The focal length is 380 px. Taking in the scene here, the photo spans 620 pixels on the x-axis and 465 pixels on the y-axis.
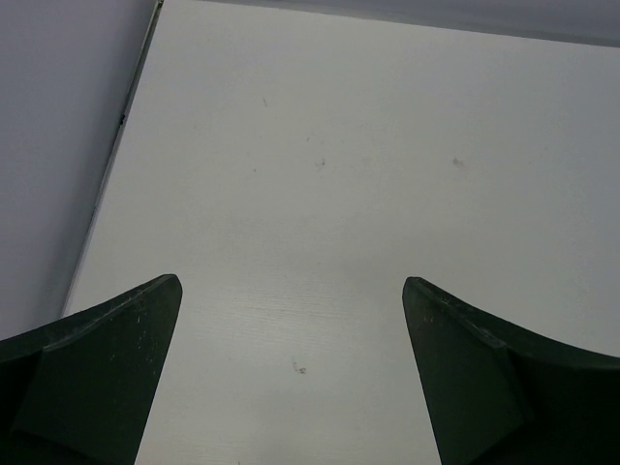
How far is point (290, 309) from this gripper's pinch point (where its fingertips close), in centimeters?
31.8

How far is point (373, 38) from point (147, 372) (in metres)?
0.627

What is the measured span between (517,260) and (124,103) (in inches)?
23.52

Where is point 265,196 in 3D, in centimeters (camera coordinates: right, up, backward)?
(-5.4, 5.7, -50.8)

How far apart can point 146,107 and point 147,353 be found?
1.711 feet

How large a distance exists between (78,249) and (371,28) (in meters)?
0.550

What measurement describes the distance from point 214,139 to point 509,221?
0.419 m

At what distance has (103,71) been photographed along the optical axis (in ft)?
1.753

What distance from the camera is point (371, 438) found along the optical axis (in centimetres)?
41.4

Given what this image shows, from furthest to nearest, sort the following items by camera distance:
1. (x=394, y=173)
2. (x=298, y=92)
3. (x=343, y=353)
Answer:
(x=298, y=92)
(x=394, y=173)
(x=343, y=353)

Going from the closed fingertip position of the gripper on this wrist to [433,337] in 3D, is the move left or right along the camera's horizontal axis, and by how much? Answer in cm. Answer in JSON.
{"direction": "right", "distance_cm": 4.4}

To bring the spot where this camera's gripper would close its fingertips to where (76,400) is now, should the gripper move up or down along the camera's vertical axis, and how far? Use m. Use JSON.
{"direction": "down", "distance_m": 0.019}

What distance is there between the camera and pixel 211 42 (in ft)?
1.946

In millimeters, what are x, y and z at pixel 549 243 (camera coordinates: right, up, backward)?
(322, -7, -495)

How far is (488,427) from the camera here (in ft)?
0.265

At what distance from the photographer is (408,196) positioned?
0.513 m

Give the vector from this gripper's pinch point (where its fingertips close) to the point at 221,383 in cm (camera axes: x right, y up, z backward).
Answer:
(-9.1, -14.8, -28.1)

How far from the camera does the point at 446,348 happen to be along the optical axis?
0.105 m

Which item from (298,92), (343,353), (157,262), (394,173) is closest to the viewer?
(343,353)

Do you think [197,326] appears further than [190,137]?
No

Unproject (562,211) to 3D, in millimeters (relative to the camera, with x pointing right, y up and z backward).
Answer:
(349, 37, -511)

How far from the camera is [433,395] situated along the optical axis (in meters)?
0.116

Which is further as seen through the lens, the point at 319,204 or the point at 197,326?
the point at 319,204

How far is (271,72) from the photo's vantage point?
0.576 metres

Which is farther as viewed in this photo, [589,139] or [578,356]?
[589,139]

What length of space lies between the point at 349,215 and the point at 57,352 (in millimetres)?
442

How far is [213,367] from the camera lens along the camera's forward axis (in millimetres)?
435
